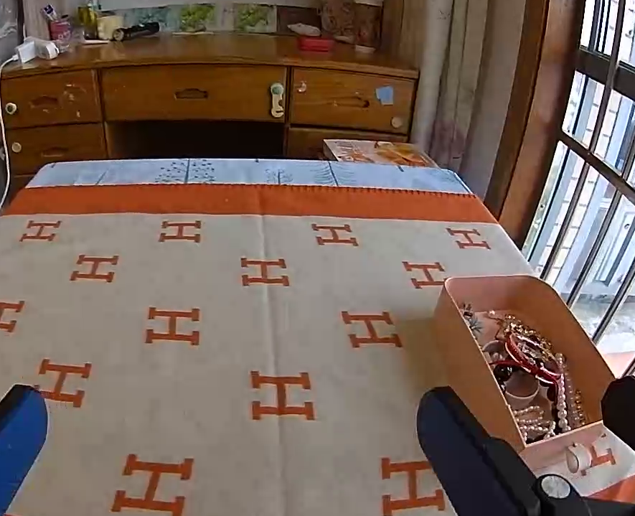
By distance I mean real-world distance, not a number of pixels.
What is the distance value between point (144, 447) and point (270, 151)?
1042 millimetres

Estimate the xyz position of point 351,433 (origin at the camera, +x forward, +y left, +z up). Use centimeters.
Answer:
(30.0, -2.8, -12.5)

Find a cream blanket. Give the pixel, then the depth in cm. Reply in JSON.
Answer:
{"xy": [215, 324], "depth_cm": 36.9}

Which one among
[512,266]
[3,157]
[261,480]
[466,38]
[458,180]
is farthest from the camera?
[3,157]

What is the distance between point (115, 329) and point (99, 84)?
92.2cm

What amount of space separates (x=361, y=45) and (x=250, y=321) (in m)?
1.108

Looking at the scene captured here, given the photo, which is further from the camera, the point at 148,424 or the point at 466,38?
the point at 466,38

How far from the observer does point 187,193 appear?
54.6cm

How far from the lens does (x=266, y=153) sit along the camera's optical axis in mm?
1227

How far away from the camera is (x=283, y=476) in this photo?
265mm

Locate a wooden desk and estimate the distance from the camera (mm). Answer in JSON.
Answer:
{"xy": [201, 94], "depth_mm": 1053}

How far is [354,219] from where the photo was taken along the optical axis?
53.8 cm

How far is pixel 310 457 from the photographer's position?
0.280 metres

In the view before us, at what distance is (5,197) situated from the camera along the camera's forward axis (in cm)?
111.3

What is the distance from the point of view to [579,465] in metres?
0.255

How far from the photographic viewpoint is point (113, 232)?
1.507 feet

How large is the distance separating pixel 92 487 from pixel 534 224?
42.13 inches

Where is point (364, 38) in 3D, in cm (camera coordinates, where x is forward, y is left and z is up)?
(120.2, -16.4, 64.8)
